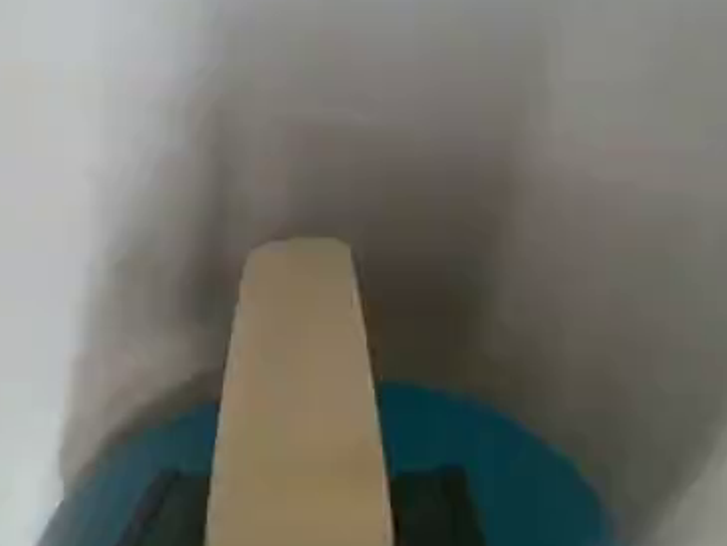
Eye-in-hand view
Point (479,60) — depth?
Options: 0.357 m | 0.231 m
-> 0.231 m
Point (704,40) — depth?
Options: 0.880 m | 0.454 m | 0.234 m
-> 0.234 m
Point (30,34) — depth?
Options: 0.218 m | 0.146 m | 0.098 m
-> 0.218 m
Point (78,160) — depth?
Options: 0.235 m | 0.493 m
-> 0.235 m
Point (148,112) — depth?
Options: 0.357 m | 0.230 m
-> 0.230 m
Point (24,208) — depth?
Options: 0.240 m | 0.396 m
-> 0.240 m
